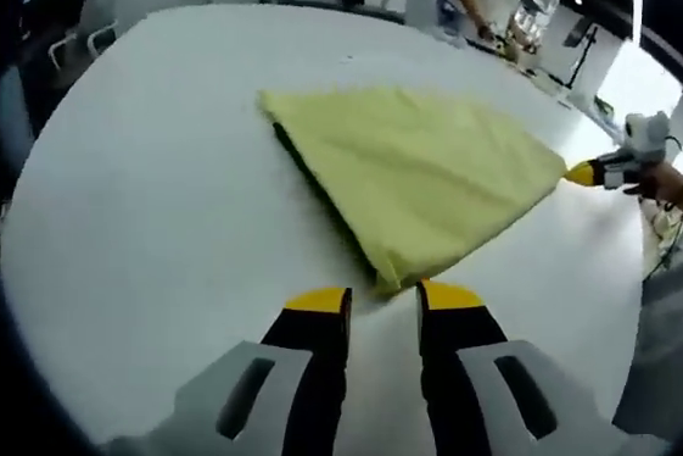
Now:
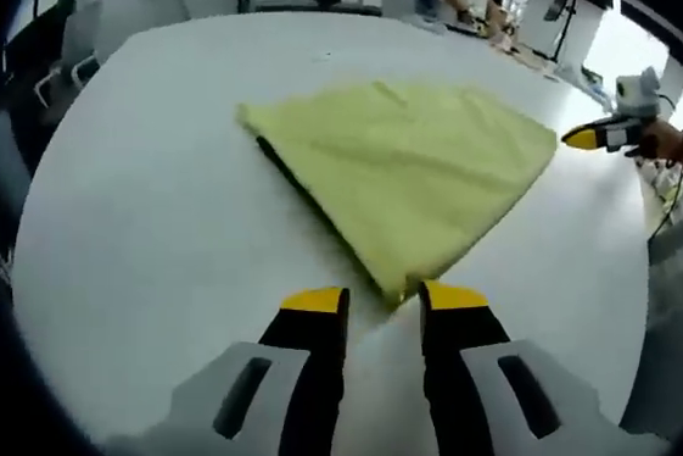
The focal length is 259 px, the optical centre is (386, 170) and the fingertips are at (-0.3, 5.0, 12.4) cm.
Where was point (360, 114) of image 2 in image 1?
[377, 116]
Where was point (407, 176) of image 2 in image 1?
[416, 181]
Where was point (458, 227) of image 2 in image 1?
[459, 236]
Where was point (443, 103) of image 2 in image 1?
[457, 116]
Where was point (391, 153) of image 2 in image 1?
[403, 157]
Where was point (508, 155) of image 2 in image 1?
[514, 174]
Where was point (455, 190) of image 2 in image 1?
[461, 201]
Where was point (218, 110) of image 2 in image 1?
[236, 97]
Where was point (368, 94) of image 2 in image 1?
[386, 98]
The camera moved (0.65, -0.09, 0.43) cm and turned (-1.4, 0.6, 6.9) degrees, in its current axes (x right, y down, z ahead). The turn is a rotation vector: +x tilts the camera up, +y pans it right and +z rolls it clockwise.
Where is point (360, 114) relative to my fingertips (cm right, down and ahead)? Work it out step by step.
Match in image 1: (377, 116)
Lens distortion: small
Corrected for the turn = (377, 116) rotated by (1.4, -0.6, -6.9) degrees = (367, 111)
Parallax in x = 367 - 360 = 7 px, too small to triangulate
Depth ~ 25.5 cm
Right of the camera ~ -2.6 cm
Down from the camera ~ -5.7 cm
From the fingertips = (right, down, depth) - fingertips = (-2.6, -5.7, 25.5) - (-0.3, 5.0, 12.4) = (-2.3, -10.7, 13.1) cm
Between the fingers? no
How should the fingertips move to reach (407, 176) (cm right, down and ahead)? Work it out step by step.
Match in image 1: (416, 181)
Lens distortion: small
Corrected for the turn = (416, 181) rotated by (1.4, -0.6, -6.9) degrees = (414, 171)
Parallax in x = 414 - 407 = 7 px, too small to triangulate
Depth ~ 19.6 cm
Right of the camera = (x - centre x) * depth / focal length = (407 - 386) * 19.6 / 259 = 1.6 cm
Down from the camera = (y - centre y) * depth / focal length = (176 - 170) * 19.6 / 259 = 0.5 cm
From the fingertips = (right, down, depth) - fingertips = (1.6, 0.5, 19.6) - (-0.3, 5.0, 12.4) = (1.9, -4.5, 7.2) cm
Between the fingers? no
